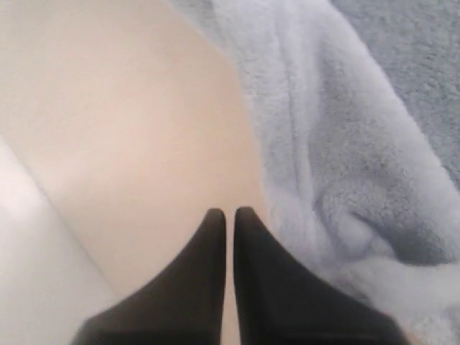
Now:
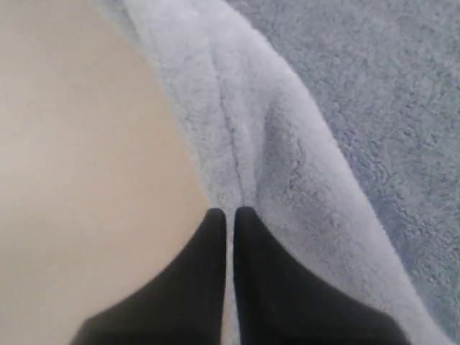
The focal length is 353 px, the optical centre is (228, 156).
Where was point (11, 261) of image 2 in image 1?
[116, 223]
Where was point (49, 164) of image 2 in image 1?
[138, 138]
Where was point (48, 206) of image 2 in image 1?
[140, 175]
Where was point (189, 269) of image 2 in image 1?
on the gripper
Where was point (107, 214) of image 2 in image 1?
[184, 179]
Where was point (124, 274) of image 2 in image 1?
hidden
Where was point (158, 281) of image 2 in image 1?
on the gripper
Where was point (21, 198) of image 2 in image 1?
[121, 168]
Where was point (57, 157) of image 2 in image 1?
[144, 132]
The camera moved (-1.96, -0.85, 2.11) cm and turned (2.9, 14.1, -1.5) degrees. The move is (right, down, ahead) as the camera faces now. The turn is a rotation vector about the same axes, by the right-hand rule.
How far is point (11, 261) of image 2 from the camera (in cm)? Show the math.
Same point in image 1: (116, 223)
Lens distortion: small
With the camera's turn undone = (116, 223) rotated by (-2.9, -14.1, 1.5) degrees = (6, 247)
Shift in y = 247 - 261 = -14 px
Pixels from centre = 247 - 156 = 91 px
Depth = (focal length * move down - pixels from centre * move ahead) / shift = (353 * (-0.85) - 91 * 2.11) / (-14) = (-300.05 - 192.01) / (-14) = -492.06 / (-14) = 35.1 cm
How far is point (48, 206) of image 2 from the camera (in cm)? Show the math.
Same point in image 1: (140, 175)
Lens distortion: small
With the camera's turn undone = (140, 175) rotated by (-2.9, -14.1, 1.5) degrees = (38, 192)
Shift in y = 192 - 206 = -14 px
Pixels from centre = 192 - 156 = 36 px
Depth = (focal length * move down - pixels from centre * move ahead) / shift = (353 * (-0.85) - 36 * 2.11) / (-14) = (-300.05 - 75.96) / (-14) = -376.01 / (-14) = 26.9 cm
